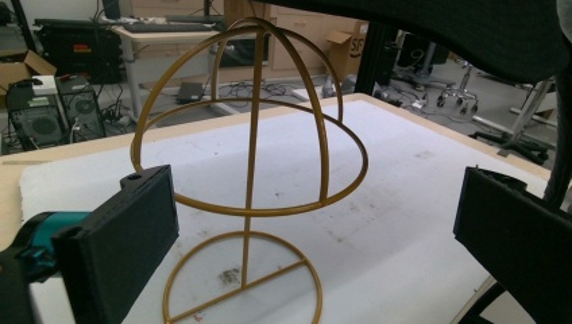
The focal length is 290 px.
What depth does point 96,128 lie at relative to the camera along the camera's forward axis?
5.195 feet

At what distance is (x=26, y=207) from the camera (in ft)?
1.232

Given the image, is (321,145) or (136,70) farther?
(136,70)

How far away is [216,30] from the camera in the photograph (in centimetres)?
172.1

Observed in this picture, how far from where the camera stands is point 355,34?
10.066ft

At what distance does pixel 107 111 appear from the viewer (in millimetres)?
1882

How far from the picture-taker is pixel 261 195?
446 mm

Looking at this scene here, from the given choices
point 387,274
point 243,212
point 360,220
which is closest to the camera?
point 243,212

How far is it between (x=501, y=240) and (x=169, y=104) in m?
2.460

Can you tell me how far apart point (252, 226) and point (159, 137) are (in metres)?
0.314

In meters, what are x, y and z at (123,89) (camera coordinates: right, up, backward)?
(-1.301, 0.578, -2.327)

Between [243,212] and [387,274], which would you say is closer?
[243,212]

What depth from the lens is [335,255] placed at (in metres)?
0.358

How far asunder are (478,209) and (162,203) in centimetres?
8.3

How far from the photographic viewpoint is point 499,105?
3.164 m

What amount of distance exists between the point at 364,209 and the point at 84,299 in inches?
16.44

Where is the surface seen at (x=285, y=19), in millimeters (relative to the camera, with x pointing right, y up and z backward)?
(-9, 1400, -2868)
